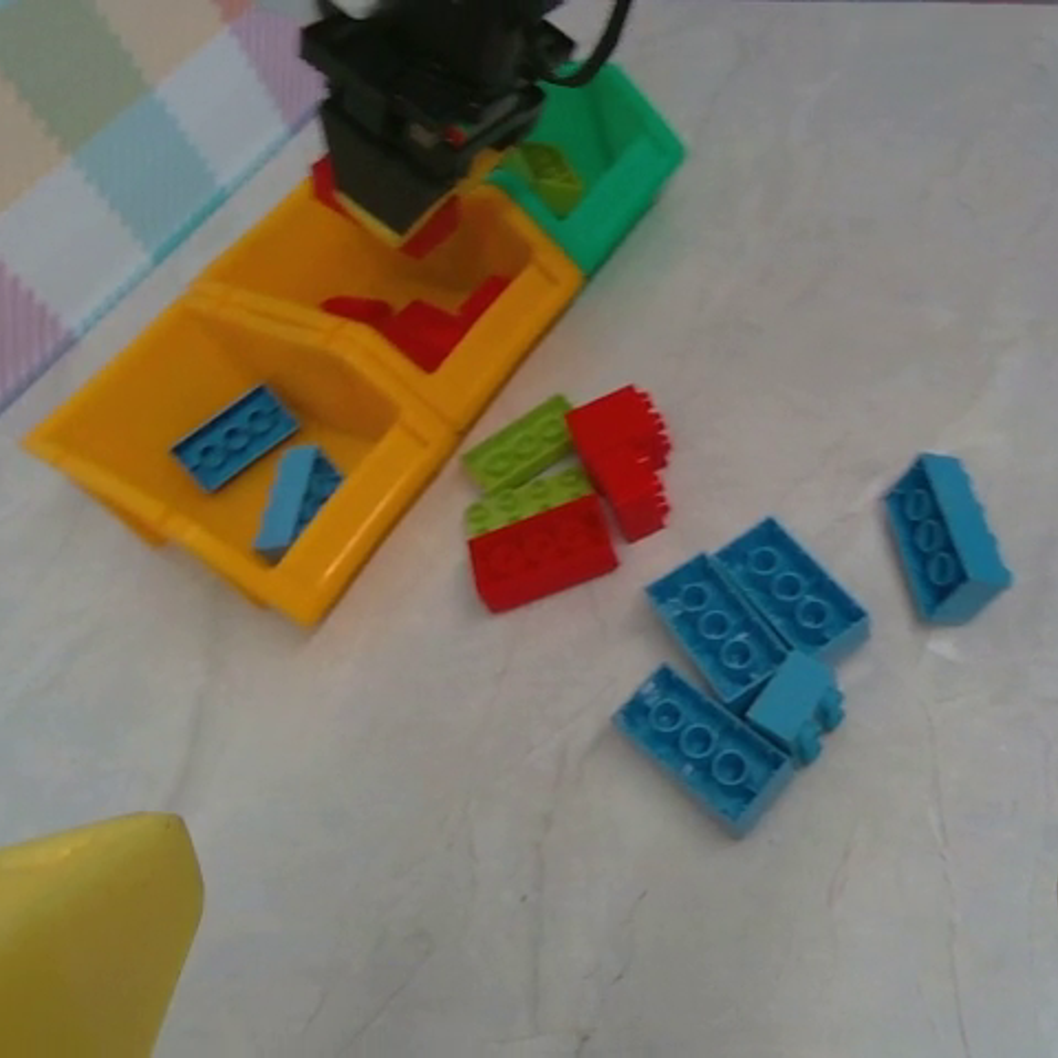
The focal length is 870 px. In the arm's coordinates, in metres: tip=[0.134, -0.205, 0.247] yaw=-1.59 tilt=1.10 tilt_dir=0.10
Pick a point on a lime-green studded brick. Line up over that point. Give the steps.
Lime-green studded brick: at (530, 441)
Where the gripper would land: below the image
Offset right in the image ≈ -0.099 m
Offset up in the image ≈ 0.277 m
Image right, in the arm's axes = (cos(yaw), sin(yaw)) = (cos(-1.59), sin(-1.59)) = (-0.019, -1.000)
Image up, in the arm's axes = (-sin(yaw), cos(yaw)) = (1.000, -0.019)
Move = offset right * image right + offset up * image up = -0.099 * (-0.019, -1.000) + 0.277 * (1.000, -0.019) = (0.279, 0.094) m
Goal = tip + move = (0.134, -0.205) + (0.279, 0.094) = (0.413, -0.111) m
Distance to move = sqrt(0.279^2 + 0.094^2) = 0.294 m
Already lined up (within 0.02 m)? 0.294 >= 0.02, so no
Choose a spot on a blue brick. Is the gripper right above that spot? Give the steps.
Blue brick: at (719, 761)
Where the gripper would land: below the image
Offset right in the image ≈ -0.013 m
Offset up in the image ≈ 0.095 m
Image right, in the arm's axes = (cos(yaw), sin(yaw)) = (cos(-1.59), sin(-1.59)) = (-0.019, -1.000)
Image up, in the arm's axes = (-sin(yaw), cos(yaw)) = (1.000, -0.019)
Move = offset right * image right + offset up * image up = -0.013 * (-0.019, -1.000) + 0.095 * (1.000, -0.019) = (0.095, 0.011) m
Goal = tip + move = (0.134, -0.205) + (0.095, 0.011) = (0.229, -0.194) m
Distance to move = sqrt(0.095^2 + 0.011^2) = 0.096 m
Lined up (within 0.02 m)? 0.096 >= 0.02, so no
